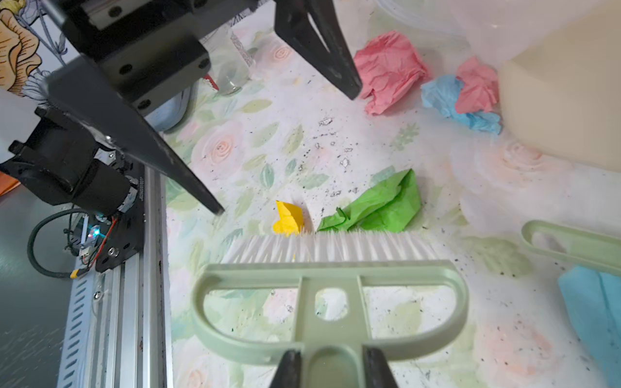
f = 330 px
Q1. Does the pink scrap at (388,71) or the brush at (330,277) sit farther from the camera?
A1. The pink scrap

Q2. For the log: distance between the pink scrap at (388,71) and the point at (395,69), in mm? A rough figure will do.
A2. 8 millimetres

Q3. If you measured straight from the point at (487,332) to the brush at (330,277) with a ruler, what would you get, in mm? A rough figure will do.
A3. 159 millimetres

